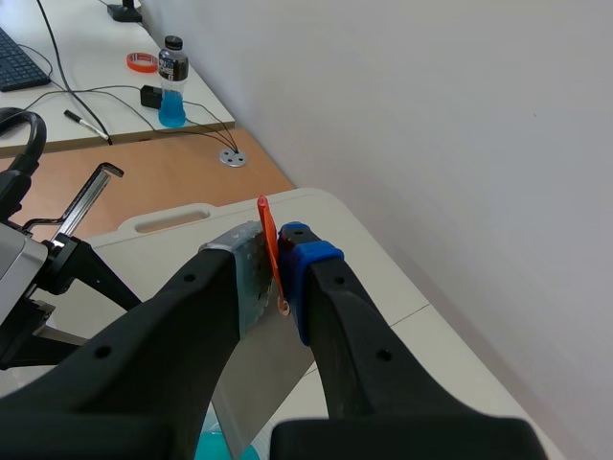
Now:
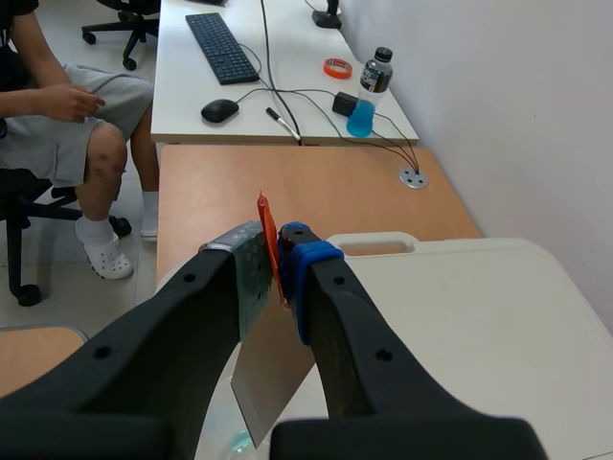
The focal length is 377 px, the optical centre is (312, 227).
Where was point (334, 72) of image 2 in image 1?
[139, 66]
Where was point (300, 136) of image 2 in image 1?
[108, 135]
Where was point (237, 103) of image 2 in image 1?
[26, 109]
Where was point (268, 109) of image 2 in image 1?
[66, 112]
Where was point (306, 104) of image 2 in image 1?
[110, 102]
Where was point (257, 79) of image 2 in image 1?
[48, 81]
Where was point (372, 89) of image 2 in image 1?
[171, 78]
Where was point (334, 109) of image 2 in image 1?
[143, 103]
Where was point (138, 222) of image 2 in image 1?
out of view
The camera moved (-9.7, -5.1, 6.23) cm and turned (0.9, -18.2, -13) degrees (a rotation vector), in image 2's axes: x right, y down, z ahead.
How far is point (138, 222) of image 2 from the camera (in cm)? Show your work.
Same point in image 1: out of view, so can't triangulate
Estimated depth ≈ 153.5 cm
